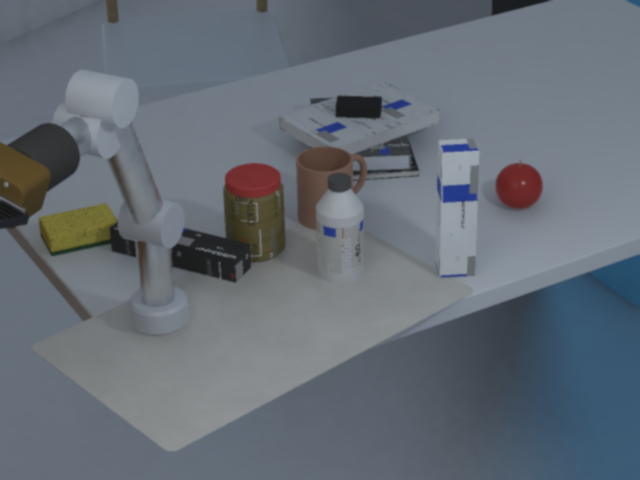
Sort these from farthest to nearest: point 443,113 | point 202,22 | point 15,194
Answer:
point 202,22, point 443,113, point 15,194

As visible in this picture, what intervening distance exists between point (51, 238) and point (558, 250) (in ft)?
2.26

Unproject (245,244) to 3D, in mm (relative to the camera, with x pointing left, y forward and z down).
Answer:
(99, 2105, 6)

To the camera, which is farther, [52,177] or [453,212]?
[453,212]

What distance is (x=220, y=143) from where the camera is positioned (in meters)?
2.45

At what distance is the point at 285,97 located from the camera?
8.499ft

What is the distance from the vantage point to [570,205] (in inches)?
88.98

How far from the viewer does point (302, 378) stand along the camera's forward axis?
1.90 meters

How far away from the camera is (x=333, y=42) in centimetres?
502.6

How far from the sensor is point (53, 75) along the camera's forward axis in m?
4.85

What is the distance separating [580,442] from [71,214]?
1423mm

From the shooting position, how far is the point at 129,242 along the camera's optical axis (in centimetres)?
214.8

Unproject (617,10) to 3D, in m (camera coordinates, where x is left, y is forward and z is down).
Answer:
(-0.542, 2.883, -0.418)

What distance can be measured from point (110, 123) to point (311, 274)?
17.58 inches

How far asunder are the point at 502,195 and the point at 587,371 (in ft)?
4.28

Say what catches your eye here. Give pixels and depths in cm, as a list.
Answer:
- box (358, 107): 238.4 cm
- bottle (340, 232): 205.0 cm

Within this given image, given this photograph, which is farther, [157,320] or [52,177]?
[157,320]

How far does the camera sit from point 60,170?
1694mm
